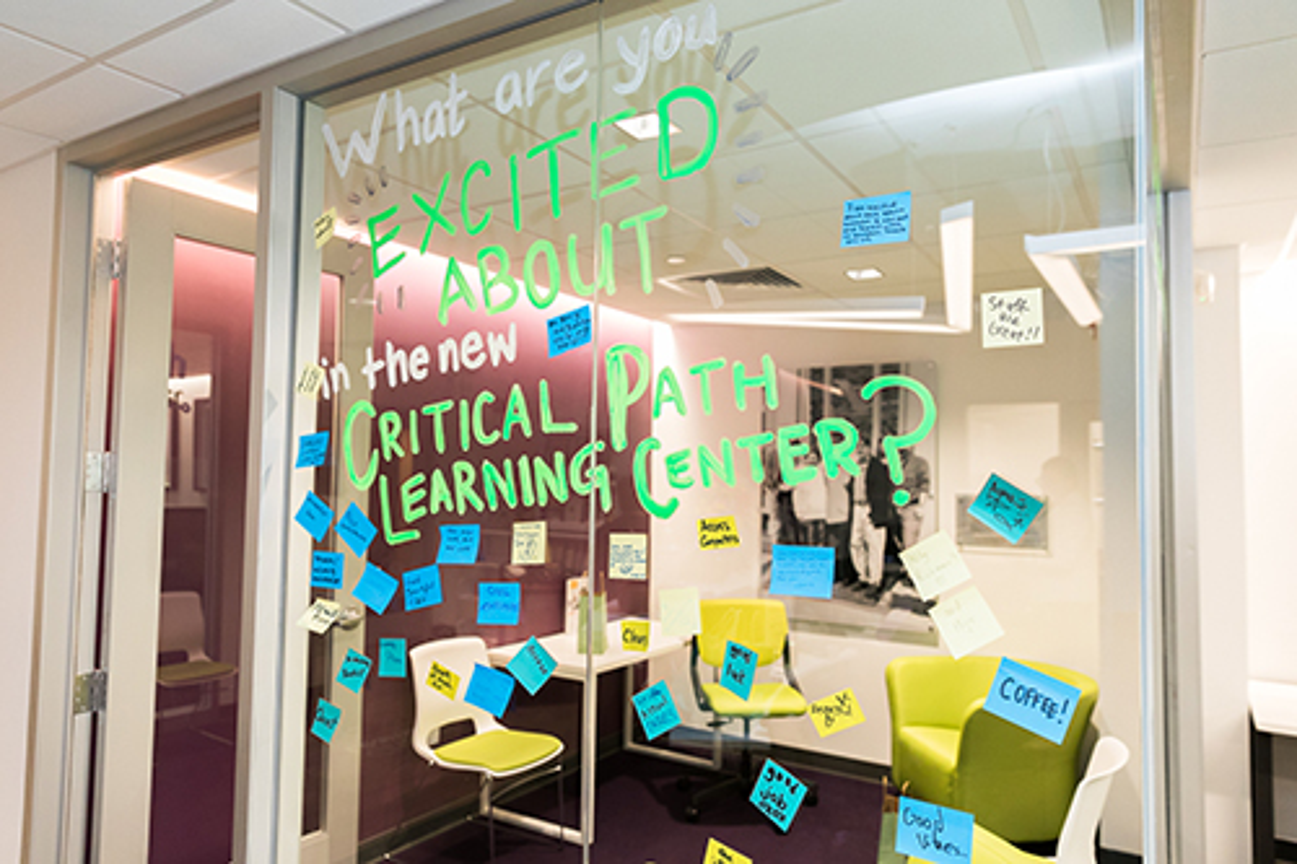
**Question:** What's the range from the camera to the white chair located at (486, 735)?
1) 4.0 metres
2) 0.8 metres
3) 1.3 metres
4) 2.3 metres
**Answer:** 1)

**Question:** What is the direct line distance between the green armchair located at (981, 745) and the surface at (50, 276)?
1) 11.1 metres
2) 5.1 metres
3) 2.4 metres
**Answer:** 2)

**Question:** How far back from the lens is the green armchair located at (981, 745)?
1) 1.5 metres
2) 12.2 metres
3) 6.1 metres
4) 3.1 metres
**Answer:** 4)

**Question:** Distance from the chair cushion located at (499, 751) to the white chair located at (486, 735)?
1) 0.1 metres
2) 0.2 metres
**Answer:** 1)

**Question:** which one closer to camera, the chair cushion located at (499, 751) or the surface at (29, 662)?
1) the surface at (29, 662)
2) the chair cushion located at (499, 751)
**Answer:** 2)

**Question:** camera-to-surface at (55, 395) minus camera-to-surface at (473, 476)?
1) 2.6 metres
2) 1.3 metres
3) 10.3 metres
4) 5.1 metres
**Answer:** 2)

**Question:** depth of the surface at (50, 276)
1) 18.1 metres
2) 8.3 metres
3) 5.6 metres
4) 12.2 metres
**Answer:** 3)

